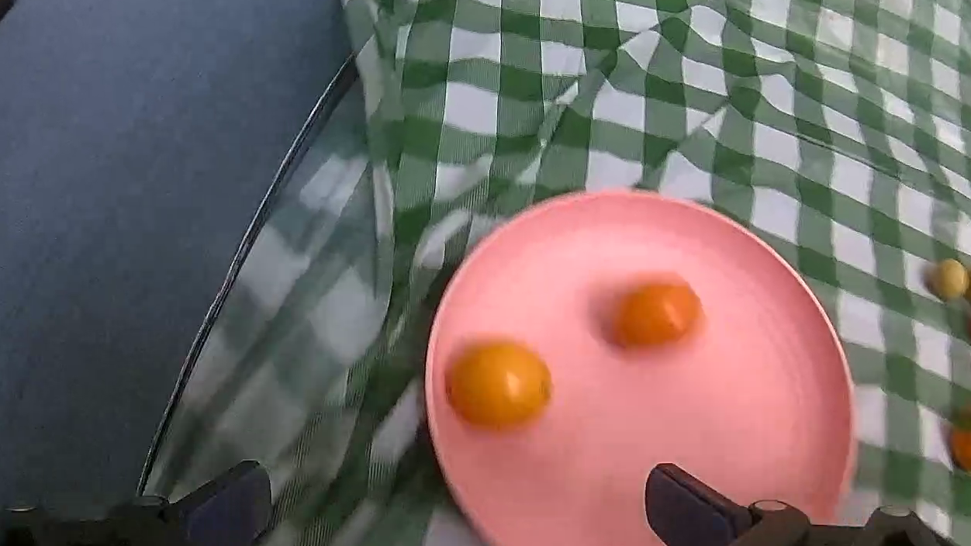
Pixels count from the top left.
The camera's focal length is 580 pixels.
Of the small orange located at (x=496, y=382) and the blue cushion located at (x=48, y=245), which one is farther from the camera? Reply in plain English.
In this photo, of the blue cushion located at (x=48, y=245) and the small orange located at (x=496, y=382), the more distant one is the small orange.

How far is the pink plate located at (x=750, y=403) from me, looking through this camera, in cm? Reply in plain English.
The pink plate located at (x=750, y=403) sits 24.4 cm from the camera.

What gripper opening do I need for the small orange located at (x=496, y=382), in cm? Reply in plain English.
For the small orange located at (x=496, y=382), the width is 4.1 cm.

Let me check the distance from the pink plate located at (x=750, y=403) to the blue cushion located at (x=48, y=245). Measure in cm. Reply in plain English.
The 3D distance between the pink plate located at (x=750, y=403) and the blue cushion located at (x=48, y=245) comes to 28.5 cm.

